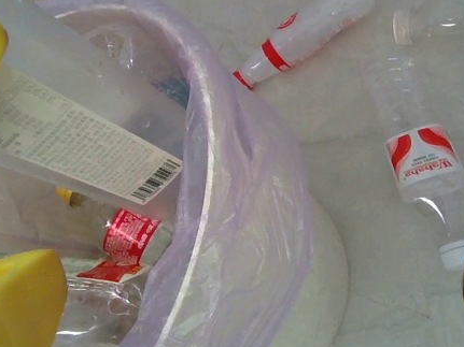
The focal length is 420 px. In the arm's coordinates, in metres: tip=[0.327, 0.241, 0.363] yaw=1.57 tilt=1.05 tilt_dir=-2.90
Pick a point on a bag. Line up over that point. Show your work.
Bag: at (240, 207)
Going straight down, the gripper lands at: (416, 339)
Offset right in the image ≈ -0.039 m
Offset up in the image ≈ 0.041 m
Image right, in the arm's axes = (cos(yaw), sin(yaw)) = (cos(1.57), sin(1.57)) = (0.001, 1.000)
Image up, in the arm's axes = (-sin(yaw), cos(yaw)) = (-1.000, 0.001)
Move = offset right × image right + offset up × image up = -0.039 × (0.001, 1.000) + 0.041 × (-1.000, 0.001) = (-0.041, -0.039) m
New position = tip + move = (0.327, 0.241) + (-0.041, -0.039) = (0.286, 0.202) m
Distance to move = √((-0.041)² + (-0.039)²) = 0.057 m
Already lined up (within 0.02 m)? 0.057 ≥ 0.02, so no
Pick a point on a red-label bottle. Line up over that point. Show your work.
Red-label bottle: at (421, 159)
Going straight down, the gripper lands at: (416, 339)
Offset right in the image ≈ 0.036 m
Offset up in the image ≈ 0.139 m
Image right, in the arm's axes = (cos(yaw), sin(yaw)) = (cos(1.57), sin(1.57)) = (0.001, 1.000)
Image up, in the arm's axes = (-sin(yaw), cos(yaw)) = (-1.000, 0.001)
Move = offset right × image right + offset up × image up = 0.036 × (0.001, 1.000) + 0.139 × (-1.000, 0.001) = (-0.139, 0.036) m
New position = tip + move = (0.327, 0.241) + (-0.139, 0.036) = (0.188, 0.277) m
Distance to move = √((-0.139)² + 0.036²) = 0.144 m
Already lined up (within 0.02 m)? 0.144 ≥ 0.02, so no
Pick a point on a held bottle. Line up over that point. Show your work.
Held bottle: at (79, 138)
Going straight down, the gripper lands at: (416, 339)
Offset right in the image ≈ -0.095 m
Offset up in the image ≈ 0.066 m
Image right, in the arm's axes = (cos(yaw), sin(yaw)) = (cos(1.57), sin(1.57)) = (0.001, 1.000)
Image up, in the arm's axes = (-sin(yaw), cos(yaw)) = (-1.000, 0.001)
Move = offset right × image right + offset up × image up = -0.095 × (0.001, 1.000) + 0.066 × (-1.000, 0.001) = (-0.066, -0.095) m
New position = tip + move = (0.327, 0.241) + (-0.066, -0.095) = (0.261, 0.146) m
Distance to move = √((-0.066)² + (-0.095)²) = 0.116 m
Already lined up (within 0.02 m)? 0.116 ≥ 0.02, so no
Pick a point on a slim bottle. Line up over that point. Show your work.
Slim bottle: at (307, 30)
Going straight down, the gripper lands at: (416, 339)
Offset right in the image ≈ -0.059 m
Offset up in the image ≈ 0.334 m
Image right, in the arm's axes = (cos(yaw), sin(yaw)) = (cos(1.57), sin(1.57)) = (0.001, 1.000)
Image up, in the arm's axes = (-sin(yaw), cos(yaw)) = (-1.000, 0.001)
Move = offset right × image right + offset up × image up = -0.059 × (0.001, 1.000) + 0.334 × (-1.000, 0.001) = (-0.334, -0.059) m
New position = tip + move = (0.327, 0.241) + (-0.334, -0.059) = (-0.007, 0.182) m
Distance to move = √((-0.334)² + (-0.059)²) = 0.339 m
Already lined up (within 0.02 m)? 0.339 ≥ 0.02, so no
